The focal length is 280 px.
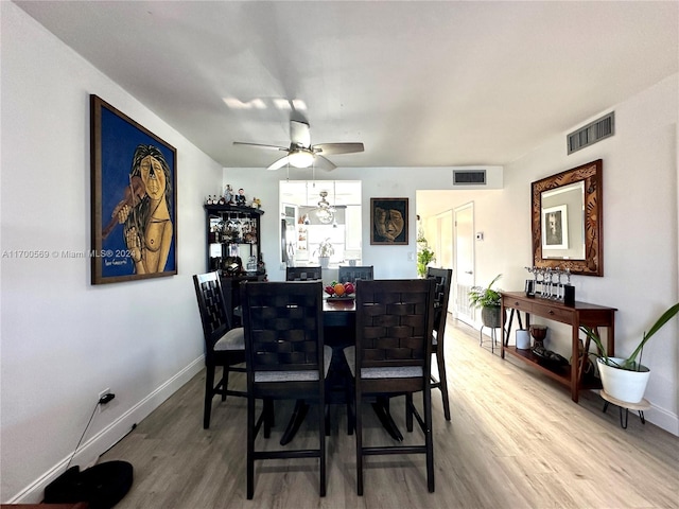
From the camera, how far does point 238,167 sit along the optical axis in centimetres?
413

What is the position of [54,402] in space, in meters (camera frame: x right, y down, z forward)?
(-1.61, 0.83, 1.57)

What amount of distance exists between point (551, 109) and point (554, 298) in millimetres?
1826

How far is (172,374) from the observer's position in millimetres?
2732

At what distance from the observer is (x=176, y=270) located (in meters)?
2.77

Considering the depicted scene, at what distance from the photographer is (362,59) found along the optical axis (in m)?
1.79

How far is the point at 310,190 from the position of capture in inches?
177

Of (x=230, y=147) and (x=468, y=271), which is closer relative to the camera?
(x=230, y=147)

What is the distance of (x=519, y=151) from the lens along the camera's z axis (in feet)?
11.6

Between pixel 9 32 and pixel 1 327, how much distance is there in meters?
1.46

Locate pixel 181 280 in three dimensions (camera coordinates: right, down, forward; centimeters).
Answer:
(-169, 28, 298)

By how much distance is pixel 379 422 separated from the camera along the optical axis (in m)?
2.21

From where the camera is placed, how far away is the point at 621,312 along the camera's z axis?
2416mm

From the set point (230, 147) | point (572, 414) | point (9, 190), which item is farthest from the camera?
point (230, 147)

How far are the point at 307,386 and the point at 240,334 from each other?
0.97 meters

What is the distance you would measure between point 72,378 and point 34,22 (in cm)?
201

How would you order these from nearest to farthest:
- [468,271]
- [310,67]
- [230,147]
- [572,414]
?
[310,67], [572,414], [230,147], [468,271]

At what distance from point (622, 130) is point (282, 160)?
3008 mm

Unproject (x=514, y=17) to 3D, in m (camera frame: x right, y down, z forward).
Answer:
(0.92, -1.25, 1.47)

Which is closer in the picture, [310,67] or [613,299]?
[310,67]

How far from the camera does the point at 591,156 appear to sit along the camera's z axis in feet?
8.87

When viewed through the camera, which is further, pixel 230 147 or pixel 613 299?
pixel 230 147

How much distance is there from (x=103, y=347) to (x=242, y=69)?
2.13 m
